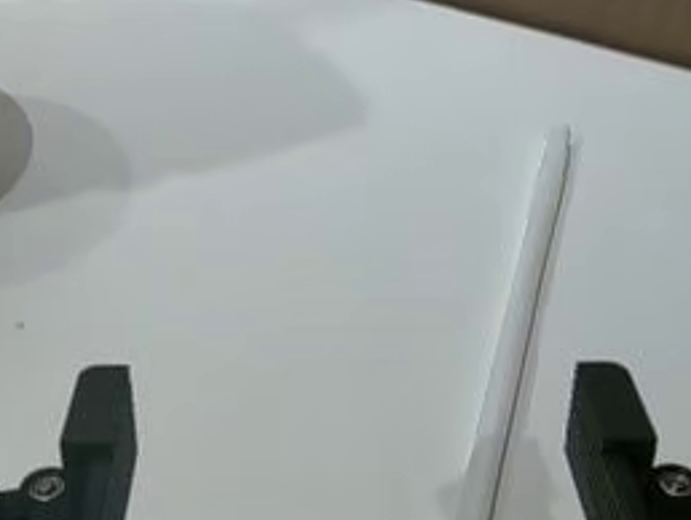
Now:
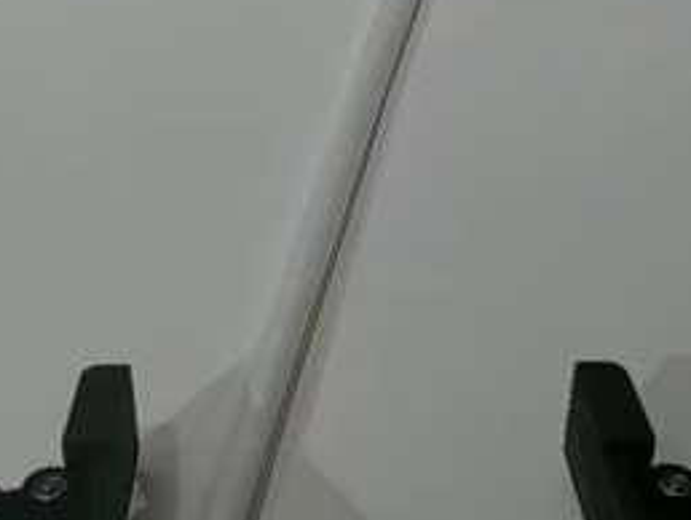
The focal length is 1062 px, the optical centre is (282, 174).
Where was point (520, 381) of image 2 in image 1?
hidden
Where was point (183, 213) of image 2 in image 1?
[400, 354]
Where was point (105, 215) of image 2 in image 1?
[341, 352]
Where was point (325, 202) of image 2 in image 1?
[507, 355]
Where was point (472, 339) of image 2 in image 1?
hidden
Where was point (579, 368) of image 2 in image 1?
on the gripper
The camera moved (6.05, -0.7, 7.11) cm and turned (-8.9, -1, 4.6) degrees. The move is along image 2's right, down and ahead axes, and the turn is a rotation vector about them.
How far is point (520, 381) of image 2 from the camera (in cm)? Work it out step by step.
Same point in image 1: hidden, so can't triangulate
Depth by eye ≈ 19.6 cm
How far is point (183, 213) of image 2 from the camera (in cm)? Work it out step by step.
Same point in image 1: (400, 354)
Lens distortion: small
Without the rotation = (400, 354) rotated by (8.9, 1, -4.6) degrees = (424, 177)
Disparity in x = 424 − 183 = 241 px
Pixels from centre = 424 − 282 = 142 px
Depth = (focal length × move right − pixels from centre × move ahead) / disparity = (1062 × 6.05 − 142 × 7.11) / 241 = (6425.1 − 1009.62) / 241 = 5415.48 / 241 = 22.5 cm
